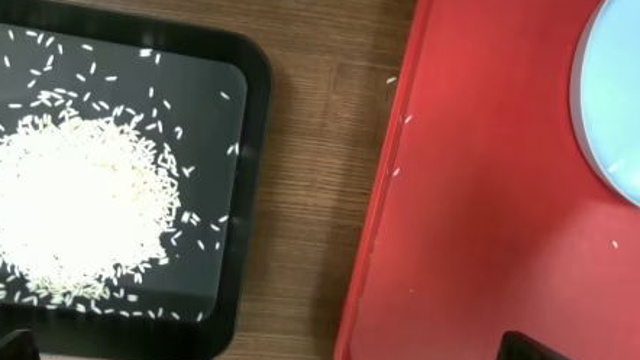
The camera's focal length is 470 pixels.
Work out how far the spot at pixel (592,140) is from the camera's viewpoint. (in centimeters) about 34.1 centimeters
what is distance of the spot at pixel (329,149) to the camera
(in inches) about 12.0 inches
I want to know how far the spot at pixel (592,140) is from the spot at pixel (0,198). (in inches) about 15.1 inches
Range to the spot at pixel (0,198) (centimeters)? about 25.7 centimeters
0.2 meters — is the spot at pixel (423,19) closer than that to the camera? no
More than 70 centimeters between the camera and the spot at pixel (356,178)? no
